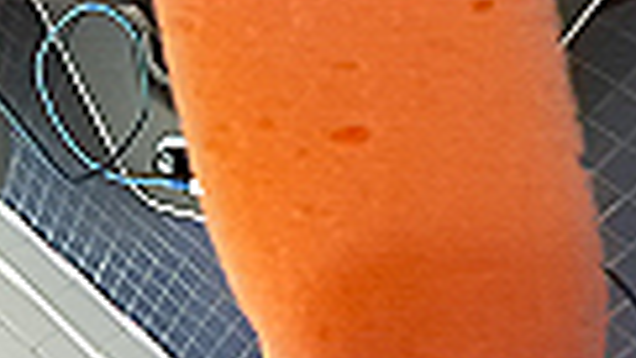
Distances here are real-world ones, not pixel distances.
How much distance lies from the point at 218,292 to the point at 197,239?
0.12 metres

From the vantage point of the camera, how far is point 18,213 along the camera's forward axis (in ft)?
3.56

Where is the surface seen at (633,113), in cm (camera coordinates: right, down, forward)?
(38.4, -8.1, 58.7)

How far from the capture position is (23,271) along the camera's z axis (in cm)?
103.4

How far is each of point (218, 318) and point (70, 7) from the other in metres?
0.70

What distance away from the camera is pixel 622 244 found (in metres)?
0.65

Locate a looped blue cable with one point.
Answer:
[44,71]

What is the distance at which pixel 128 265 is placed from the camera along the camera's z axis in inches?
39.77

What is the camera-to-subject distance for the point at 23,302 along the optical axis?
98.9 centimetres

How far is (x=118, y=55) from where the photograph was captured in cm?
45.5

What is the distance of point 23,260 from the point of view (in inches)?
41.27

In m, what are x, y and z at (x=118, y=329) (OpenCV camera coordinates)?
(-0.468, 0.351, 1.055)

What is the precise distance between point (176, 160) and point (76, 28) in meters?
0.18

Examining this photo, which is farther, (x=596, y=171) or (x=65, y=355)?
(x=65, y=355)

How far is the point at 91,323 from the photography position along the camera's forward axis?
1.03 m

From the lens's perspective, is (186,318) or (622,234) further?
(186,318)

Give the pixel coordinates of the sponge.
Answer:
[381,144]

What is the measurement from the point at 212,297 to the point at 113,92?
23.47 inches
